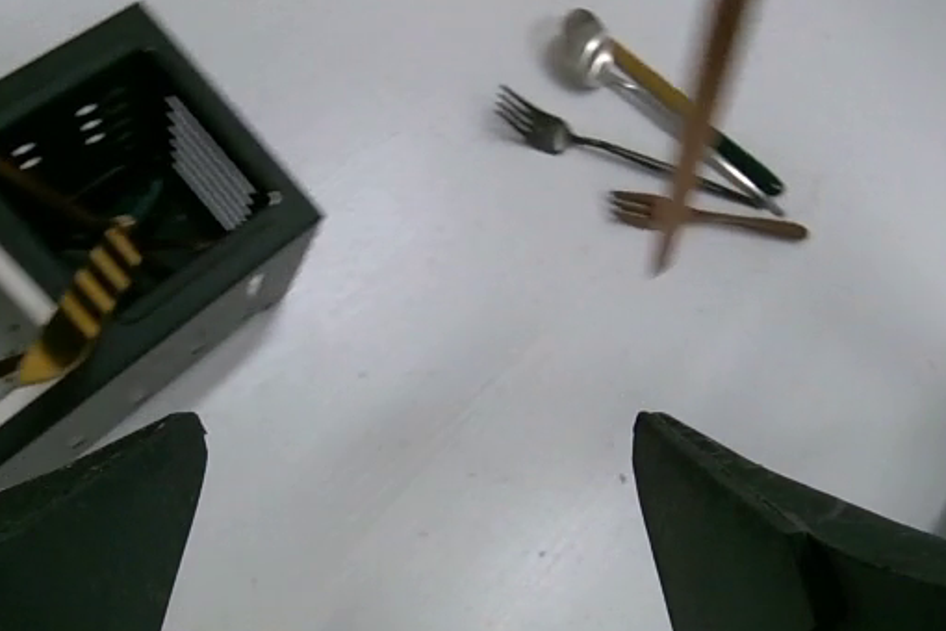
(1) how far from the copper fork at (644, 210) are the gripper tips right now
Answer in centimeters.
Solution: 37.4 cm
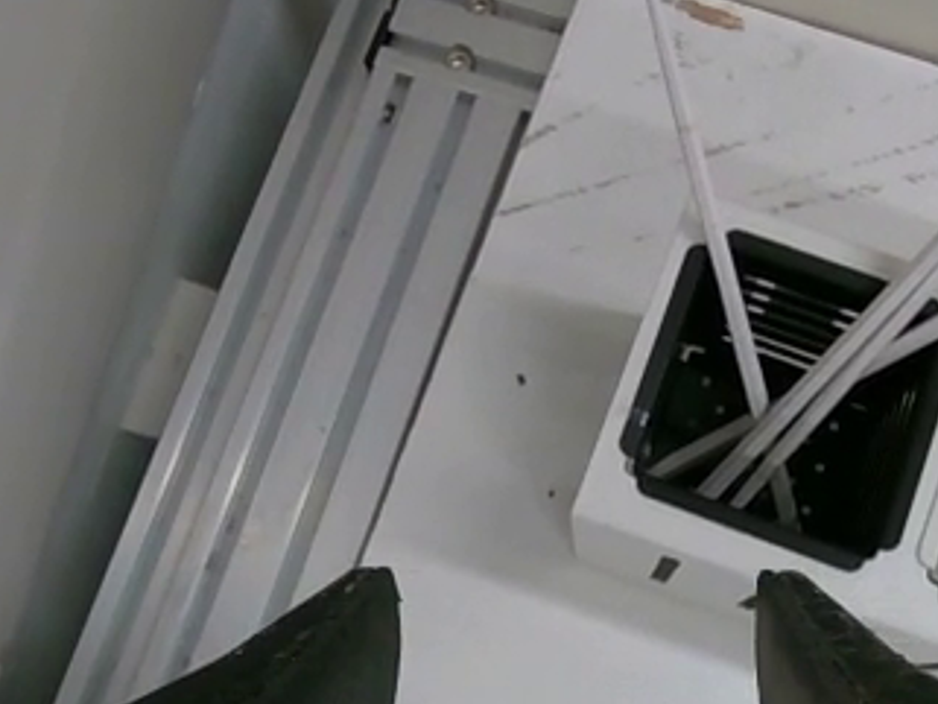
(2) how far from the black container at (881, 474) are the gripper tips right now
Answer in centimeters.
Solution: 22.0 cm
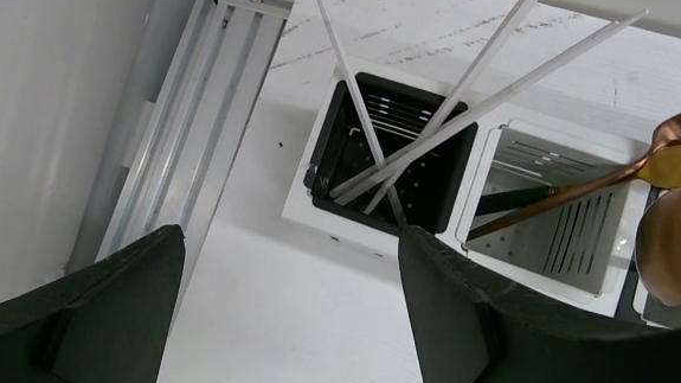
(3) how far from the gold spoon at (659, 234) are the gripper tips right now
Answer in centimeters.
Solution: 15.5 cm
